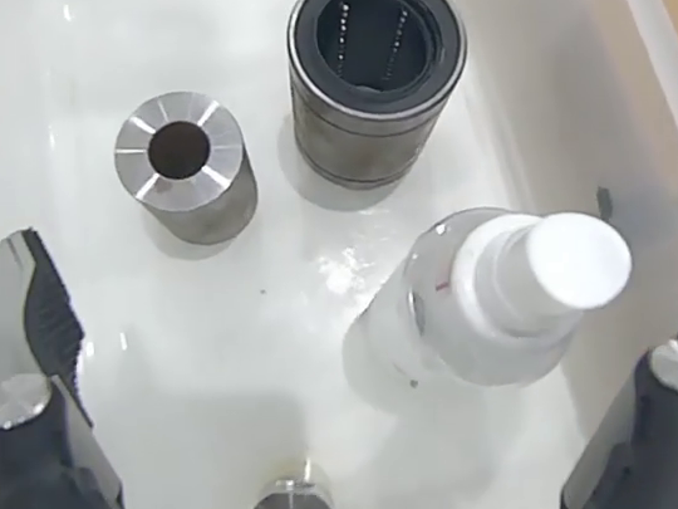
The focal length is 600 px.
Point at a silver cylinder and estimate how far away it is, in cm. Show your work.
Position in the image: (182, 162)
Edges: (147, 210), (236, 121)
Size in the image = sqrt((236 - 147)**2 + (210 - 121)**2) = 126 px
Actual size ~ 3.7 cm
Depth = focal length * actual size / size in the image = 600 * 3.7 / 126 = 17.6 cm
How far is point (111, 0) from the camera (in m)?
0.248
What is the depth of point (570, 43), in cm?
18.2
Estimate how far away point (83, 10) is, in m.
0.245
